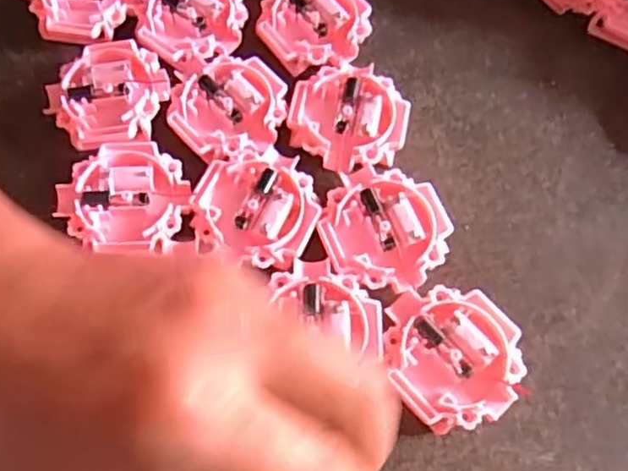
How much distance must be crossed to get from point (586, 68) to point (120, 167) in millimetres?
234

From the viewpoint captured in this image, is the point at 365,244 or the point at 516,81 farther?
the point at 516,81

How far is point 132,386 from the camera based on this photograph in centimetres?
14.9

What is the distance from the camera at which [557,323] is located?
285 mm

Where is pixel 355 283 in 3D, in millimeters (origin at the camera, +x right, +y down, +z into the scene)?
(16, 19, 272)

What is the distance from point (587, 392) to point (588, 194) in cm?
8.9

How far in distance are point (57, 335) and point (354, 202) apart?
0.148 metres

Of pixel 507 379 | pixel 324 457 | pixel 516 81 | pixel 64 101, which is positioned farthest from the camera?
pixel 516 81

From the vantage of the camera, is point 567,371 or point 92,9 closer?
point 567,371

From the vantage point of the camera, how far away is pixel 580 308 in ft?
0.942

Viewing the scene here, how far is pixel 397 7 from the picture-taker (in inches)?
13.77

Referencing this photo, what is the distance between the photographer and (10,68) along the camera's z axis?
0.315m

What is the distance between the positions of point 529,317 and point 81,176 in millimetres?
197

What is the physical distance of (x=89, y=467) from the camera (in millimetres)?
157

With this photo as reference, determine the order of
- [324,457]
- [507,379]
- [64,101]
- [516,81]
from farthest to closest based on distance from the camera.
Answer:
[516,81] > [64,101] > [507,379] > [324,457]

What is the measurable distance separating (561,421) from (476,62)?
0.172 metres

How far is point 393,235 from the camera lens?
279 mm

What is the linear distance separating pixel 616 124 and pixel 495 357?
138 millimetres

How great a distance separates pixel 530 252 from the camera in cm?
29.4

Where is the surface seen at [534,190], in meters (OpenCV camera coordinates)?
(0.099, -0.021, 0.307)

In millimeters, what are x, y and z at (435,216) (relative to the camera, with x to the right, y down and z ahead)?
(50, -8, 283)

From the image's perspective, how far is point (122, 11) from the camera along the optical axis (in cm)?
31.5

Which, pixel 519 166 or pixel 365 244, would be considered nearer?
pixel 365 244
